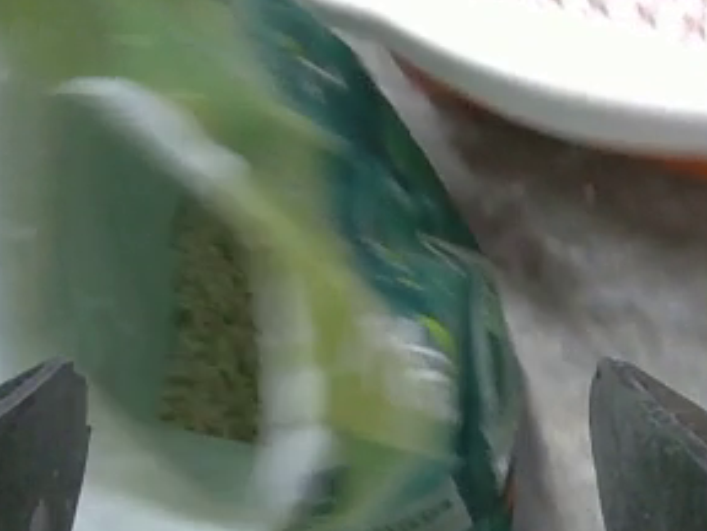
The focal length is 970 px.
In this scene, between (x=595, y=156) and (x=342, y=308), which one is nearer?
(x=342, y=308)

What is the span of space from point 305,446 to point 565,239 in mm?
255

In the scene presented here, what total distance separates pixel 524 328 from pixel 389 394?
0.197 metres

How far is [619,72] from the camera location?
0.979 ft

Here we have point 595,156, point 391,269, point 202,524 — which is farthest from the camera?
point 595,156

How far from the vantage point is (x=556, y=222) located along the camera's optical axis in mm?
405

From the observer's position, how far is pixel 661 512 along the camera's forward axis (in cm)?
11.4

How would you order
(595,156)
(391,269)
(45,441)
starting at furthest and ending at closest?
(595,156)
(391,269)
(45,441)

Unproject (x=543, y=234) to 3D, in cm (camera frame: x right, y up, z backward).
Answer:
(8.0, 1.3, -40.4)

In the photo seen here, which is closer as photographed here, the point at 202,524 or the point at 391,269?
the point at 202,524

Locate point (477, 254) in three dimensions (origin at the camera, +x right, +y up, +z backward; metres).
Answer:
(0.042, 0.004, -0.330)

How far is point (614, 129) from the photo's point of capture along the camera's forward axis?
30.4 cm

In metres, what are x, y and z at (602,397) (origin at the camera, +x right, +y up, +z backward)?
(0.037, -0.020, -0.144)

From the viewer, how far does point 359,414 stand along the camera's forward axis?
0.188 meters

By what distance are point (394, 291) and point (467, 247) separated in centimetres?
7.8

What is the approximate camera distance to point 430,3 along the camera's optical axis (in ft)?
1.089

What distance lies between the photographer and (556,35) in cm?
31.2

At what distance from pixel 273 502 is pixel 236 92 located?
120 millimetres

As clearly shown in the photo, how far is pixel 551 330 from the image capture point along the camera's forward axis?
384 millimetres

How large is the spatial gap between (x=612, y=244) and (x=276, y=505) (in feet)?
0.854

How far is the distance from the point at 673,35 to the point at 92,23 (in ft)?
0.610

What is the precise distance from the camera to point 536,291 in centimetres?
39.4
